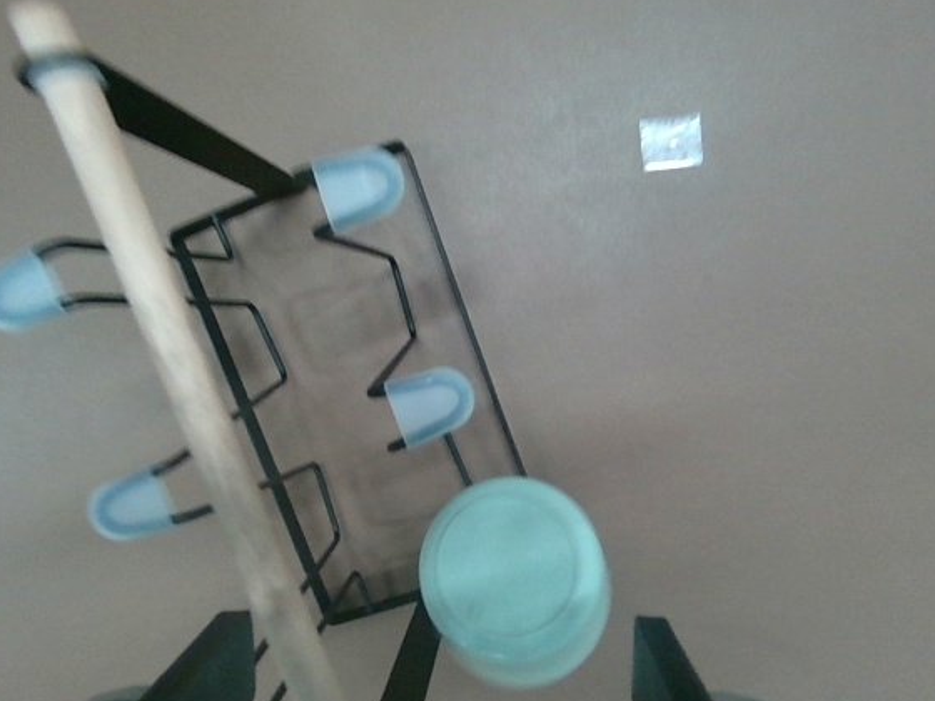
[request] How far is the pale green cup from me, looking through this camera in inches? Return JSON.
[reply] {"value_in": 8.7}
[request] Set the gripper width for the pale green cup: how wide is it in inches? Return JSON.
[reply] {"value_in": 2.5}
